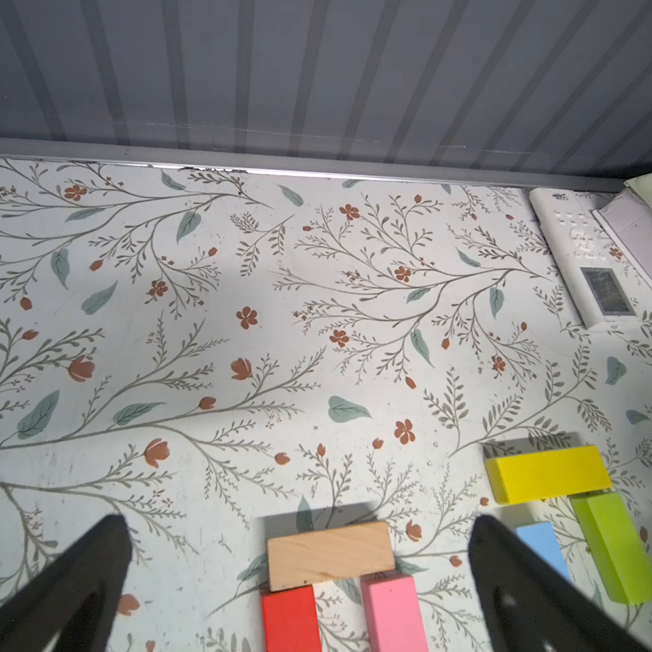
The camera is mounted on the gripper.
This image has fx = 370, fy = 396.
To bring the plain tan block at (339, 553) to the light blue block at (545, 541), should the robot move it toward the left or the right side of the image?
right
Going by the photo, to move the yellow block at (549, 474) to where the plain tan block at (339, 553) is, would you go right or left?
left
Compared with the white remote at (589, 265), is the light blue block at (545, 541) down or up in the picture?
down
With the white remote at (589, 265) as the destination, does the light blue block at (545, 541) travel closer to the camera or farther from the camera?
farther
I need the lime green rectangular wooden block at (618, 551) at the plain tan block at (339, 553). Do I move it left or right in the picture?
left
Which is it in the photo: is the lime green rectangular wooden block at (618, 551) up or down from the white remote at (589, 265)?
down
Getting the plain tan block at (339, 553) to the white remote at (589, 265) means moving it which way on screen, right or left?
right
